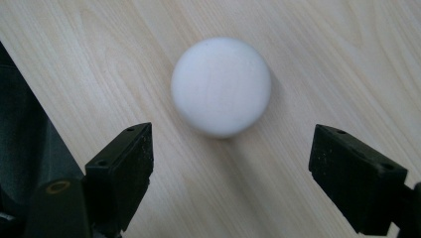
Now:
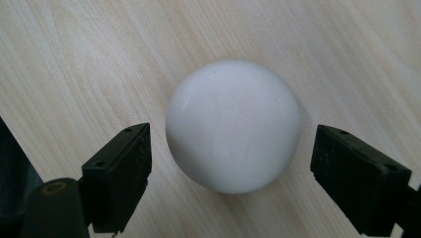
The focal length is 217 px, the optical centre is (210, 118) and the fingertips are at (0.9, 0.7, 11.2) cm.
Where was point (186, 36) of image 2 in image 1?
[184, 28]
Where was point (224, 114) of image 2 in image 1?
[214, 74]
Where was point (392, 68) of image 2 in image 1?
[341, 47]
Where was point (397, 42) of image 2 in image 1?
[342, 28]
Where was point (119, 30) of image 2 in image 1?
[132, 25]
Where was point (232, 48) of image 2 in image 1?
[219, 35]
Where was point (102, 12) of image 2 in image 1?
[119, 12]
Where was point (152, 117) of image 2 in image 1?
[159, 93]
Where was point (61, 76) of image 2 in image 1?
[86, 64]
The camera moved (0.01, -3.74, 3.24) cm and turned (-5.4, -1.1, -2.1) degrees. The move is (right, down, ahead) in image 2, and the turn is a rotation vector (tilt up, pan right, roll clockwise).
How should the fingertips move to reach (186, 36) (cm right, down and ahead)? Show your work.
Match in image 1: (184, 28)
Lens distortion: small
Without the rotation = (184, 28) rotated by (5.4, 1.1, 2.1) degrees = (191, 2)
Shift in y = 2 - 36 = -34 px
Pixels from centre = 2 - 118 = -116 px
Depth = (focal length * move down - pixels from centre * move ahead) / shift = (217 * (-3.74) - (-116) * 3.24) / (-34) = (-811.58 - (-375.84)) / (-34) = -435.74 / (-34) = 12.8 cm
Right of the camera = (x - centre x) * depth / focal length = (186 - 210) * 12.8 / 217 = -1.4 cm
Down from the camera = (y - centre y) * depth / focal length = (36 - 118) * 12.8 / 217 = -4.8 cm
From the fingertips = (right, down, depth) - fingertips = (-1.4, -4.8, 12.8) - (0.9, 0.7, 11.2) = (-2.3, -5.5, 1.6) cm
Between the fingers? no
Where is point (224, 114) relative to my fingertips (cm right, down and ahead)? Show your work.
Match in image 1: (214, 74)
Lens distortion: small
Without the rotation = (214, 74) rotated by (5.4, 1.1, 2.1) degrees = (220, 52)
Shift in y = 52 - 114 = -62 px
Pixels from centre = 52 - 118 = -66 px
Depth = (focal length * move down - pixels from centre * move ahead) / shift = (217 * (-3.74) - (-66) * 3.24) / (-62) = (-811.58 - (-213.84)) / (-62) = -597.74 / (-62) = 9.6 cm
Right of the camera = (x - centre x) * depth / focal length = (224 - 210) * 9.6 / 217 = 0.6 cm
Down from the camera = (y - centre y) * depth / focal length = (114 - 118) * 9.6 / 217 = -0.2 cm
From the fingertips = (right, down, depth) - fingertips = (0.6, -0.2, 9.6) - (0.9, 0.7, 11.2) = (-0.3, -0.9, -1.6) cm
Between the fingers? maybe
